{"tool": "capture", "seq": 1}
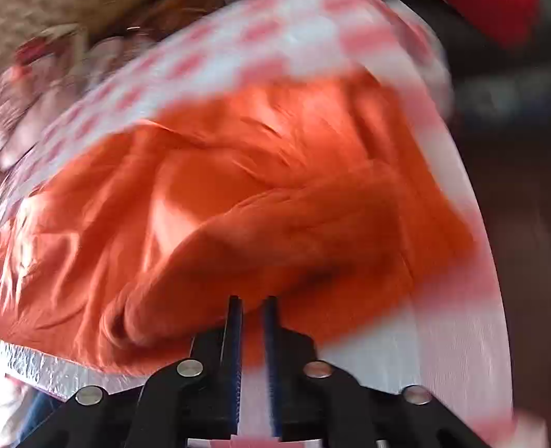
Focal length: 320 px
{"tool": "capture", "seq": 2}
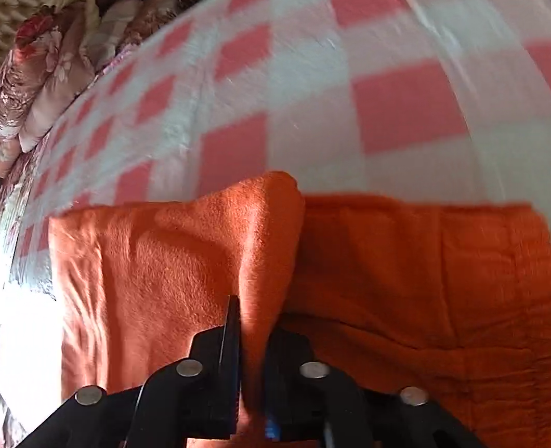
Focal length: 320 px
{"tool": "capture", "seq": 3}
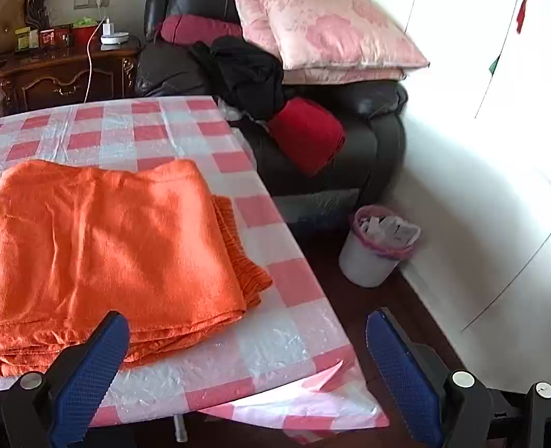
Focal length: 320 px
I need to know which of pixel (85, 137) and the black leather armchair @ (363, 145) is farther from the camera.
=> black leather armchair @ (363, 145)
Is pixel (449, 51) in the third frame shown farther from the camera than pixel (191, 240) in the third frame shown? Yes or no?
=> Yes
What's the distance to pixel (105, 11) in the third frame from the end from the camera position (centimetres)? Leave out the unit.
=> 113.0
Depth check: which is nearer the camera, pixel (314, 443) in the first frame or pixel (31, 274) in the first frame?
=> pixel (314, 443) in the first frame
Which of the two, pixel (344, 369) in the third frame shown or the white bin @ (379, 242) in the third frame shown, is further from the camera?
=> white bin @ (379, 242) in the third frame shown
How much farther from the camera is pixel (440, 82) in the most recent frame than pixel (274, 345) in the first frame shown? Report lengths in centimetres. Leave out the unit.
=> 79.5
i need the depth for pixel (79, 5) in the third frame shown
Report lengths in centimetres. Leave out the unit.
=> 101.9
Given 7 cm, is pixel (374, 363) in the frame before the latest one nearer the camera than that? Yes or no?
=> No
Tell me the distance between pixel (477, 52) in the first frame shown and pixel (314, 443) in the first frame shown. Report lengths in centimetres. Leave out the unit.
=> 70.7
